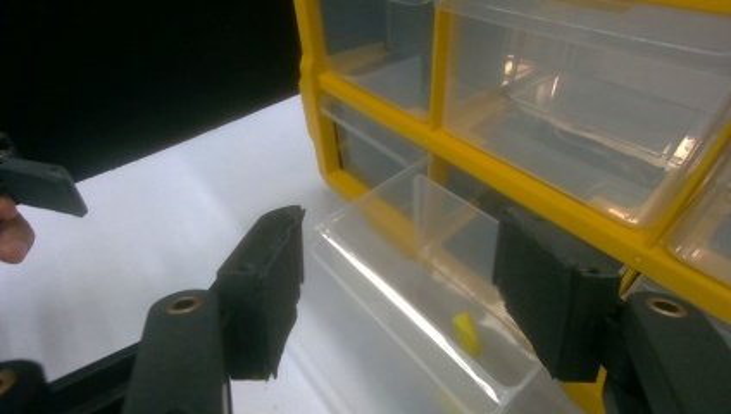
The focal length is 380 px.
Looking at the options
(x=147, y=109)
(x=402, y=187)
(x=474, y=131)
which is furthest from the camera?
(x=147, y=109)

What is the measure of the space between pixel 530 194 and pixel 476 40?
7.9 centimetres

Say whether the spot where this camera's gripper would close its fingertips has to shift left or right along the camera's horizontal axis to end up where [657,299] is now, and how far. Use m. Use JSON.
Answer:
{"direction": "right", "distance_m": 0.044}

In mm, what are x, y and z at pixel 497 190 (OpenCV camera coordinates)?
(70, -8, 198)

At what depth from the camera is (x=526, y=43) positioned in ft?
0.533

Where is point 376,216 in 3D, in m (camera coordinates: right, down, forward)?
(0.007, 0.006, 0.219)

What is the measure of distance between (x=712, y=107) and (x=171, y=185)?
1.373ft

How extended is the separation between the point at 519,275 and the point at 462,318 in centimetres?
18.2

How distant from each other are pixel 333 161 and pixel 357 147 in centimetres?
4.3

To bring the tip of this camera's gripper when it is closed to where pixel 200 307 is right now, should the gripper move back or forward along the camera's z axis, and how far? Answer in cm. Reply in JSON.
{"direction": "back", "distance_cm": 4.8}

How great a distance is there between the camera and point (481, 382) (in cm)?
13.1

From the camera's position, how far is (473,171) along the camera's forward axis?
0.207m

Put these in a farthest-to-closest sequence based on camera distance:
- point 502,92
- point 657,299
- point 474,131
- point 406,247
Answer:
point 406,247 > point 474,131 > point 502,92 > point 657,299

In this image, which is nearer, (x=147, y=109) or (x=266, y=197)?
(x=266, y=197)

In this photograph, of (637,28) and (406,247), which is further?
(406,247)

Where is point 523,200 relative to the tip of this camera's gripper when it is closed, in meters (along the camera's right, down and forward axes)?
(0.071, -0.009, 0.075)

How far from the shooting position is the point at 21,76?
34.8 centimetres

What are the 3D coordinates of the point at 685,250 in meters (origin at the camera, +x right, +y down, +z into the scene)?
(0.122, 0.017, 0.141)

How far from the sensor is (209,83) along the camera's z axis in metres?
0.454

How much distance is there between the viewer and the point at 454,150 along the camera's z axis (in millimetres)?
212

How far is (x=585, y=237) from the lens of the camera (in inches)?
6.61

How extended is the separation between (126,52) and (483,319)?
0.427 metres

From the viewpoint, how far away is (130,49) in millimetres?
387

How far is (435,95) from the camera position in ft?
0.680

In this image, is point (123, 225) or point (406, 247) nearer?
point (406, 247)

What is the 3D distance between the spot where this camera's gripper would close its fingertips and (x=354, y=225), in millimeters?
96

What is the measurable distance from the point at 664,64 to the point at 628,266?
0.080m
